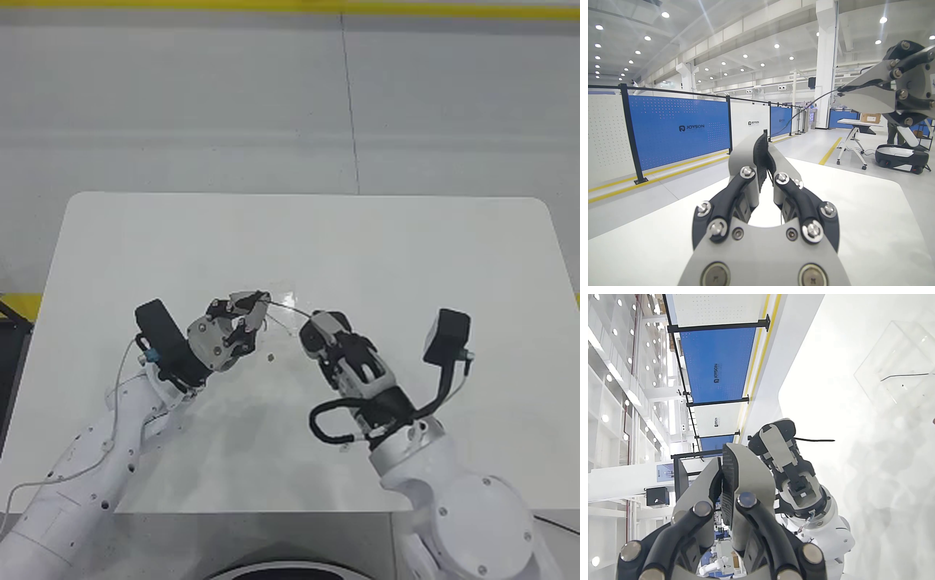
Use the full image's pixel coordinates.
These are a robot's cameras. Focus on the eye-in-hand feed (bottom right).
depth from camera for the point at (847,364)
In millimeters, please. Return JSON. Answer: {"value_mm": 415}
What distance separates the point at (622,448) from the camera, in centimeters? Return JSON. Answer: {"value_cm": 373.1}
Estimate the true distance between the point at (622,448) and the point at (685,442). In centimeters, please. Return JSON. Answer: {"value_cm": 156.7}
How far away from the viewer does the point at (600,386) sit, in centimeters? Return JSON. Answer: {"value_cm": 330.4}
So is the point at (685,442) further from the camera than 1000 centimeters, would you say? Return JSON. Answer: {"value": false}
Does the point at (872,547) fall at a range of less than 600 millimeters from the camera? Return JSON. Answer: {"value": true}
